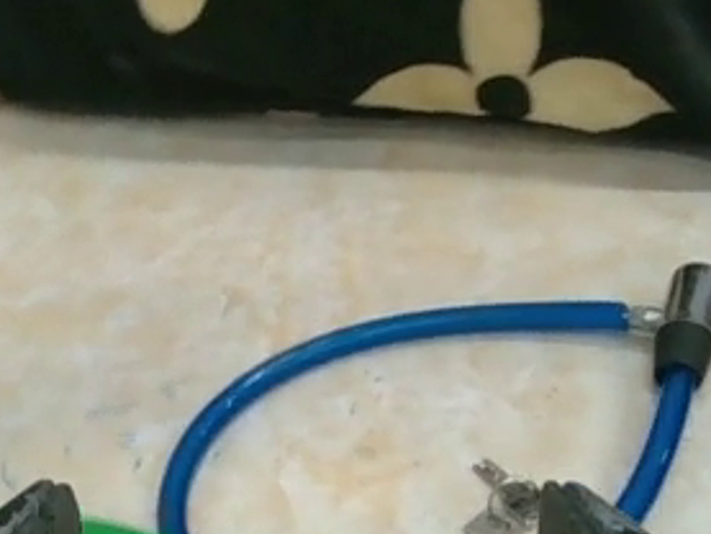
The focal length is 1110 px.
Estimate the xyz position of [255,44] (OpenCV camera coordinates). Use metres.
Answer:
(-0.057, -0.122, 0.627)

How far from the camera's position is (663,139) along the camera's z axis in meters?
0.59

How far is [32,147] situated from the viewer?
71.0cm

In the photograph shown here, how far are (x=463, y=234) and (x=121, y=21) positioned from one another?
0.784 feet

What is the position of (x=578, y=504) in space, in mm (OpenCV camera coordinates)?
(26, 28, 130)

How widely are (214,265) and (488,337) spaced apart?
156 mm

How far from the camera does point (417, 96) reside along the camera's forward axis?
62.0cm

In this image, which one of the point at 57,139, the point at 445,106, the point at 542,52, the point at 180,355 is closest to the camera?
the point at 180,355

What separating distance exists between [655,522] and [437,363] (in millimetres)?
125

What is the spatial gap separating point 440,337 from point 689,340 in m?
0.11

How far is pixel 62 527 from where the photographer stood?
0.13m

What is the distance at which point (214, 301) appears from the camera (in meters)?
0.55

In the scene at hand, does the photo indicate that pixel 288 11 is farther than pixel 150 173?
No

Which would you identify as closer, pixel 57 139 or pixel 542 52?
pixel 542 52

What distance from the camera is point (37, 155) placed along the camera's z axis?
0.70 meters

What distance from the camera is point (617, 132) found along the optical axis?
599 mm

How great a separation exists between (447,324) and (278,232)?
12.9cm

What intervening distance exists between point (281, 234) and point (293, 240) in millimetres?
11

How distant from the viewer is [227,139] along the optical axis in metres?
0.68

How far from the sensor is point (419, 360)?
49.3 centimetres

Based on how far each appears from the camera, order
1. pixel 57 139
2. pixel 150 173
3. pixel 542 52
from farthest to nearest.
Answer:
pixel 57 139 > pixel 150 173 > pixel 542 52

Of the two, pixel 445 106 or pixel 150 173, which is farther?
pixel 150 173

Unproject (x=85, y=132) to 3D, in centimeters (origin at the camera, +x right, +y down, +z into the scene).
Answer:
(-17.3, -8.5, 71.2)
